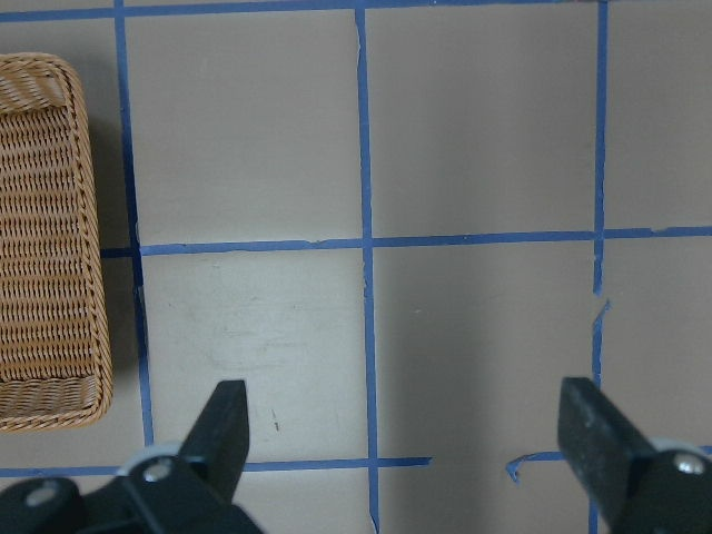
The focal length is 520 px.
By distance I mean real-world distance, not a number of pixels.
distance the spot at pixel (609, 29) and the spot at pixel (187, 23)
0.418 m.
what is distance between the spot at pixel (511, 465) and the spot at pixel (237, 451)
0.495 m.
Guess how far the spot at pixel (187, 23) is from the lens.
0.512 m.
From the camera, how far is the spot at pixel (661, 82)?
0.522 m.
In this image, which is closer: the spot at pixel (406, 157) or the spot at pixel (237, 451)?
The spot at pixel (237, 451).
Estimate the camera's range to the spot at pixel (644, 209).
0.534 m.
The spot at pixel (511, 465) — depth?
0.558 m.
